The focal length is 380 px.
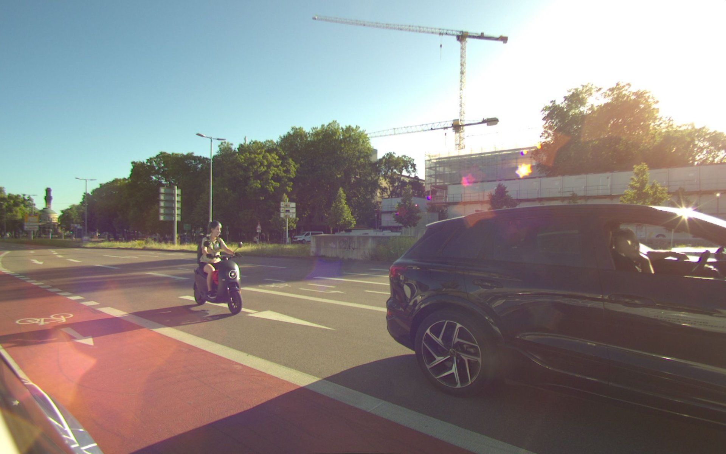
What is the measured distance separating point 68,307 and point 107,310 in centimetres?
116

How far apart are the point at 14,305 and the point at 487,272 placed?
9762 mm

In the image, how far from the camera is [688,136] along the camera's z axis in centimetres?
5450

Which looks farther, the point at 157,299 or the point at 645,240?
the point at 157,299

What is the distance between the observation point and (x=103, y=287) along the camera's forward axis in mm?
10550

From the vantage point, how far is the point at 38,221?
6879 cm

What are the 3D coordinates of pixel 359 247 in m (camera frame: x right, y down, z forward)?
(0.08, 0.96, 16.85)

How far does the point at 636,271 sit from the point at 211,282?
21.3ft

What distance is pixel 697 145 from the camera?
53484 mm

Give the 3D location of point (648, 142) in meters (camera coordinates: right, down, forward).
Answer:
(37.51, -10.42, 48.59)

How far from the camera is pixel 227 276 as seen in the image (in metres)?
7.03

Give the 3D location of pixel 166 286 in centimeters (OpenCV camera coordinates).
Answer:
(-524, 164, 1040)

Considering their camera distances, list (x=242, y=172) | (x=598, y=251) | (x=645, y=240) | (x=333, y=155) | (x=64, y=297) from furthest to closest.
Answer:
(x=333, y=155)
(x=242, y=172)
(x=64, y=297)
(x=645, y=240)
(x=598, y=251)

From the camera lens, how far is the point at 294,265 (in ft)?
53.3

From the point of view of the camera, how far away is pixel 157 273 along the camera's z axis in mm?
14107

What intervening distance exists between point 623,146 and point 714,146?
45.3 feet

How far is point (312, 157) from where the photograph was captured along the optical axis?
79654 millimetres

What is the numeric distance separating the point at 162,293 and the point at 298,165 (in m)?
63.3

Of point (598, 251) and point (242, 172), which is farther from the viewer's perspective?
point (242, 172)

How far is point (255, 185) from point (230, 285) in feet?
178

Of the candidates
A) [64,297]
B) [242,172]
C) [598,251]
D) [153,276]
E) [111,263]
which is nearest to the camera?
[598,251]

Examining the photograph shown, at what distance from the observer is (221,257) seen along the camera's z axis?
723cm

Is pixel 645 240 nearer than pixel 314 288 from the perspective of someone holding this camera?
Yes
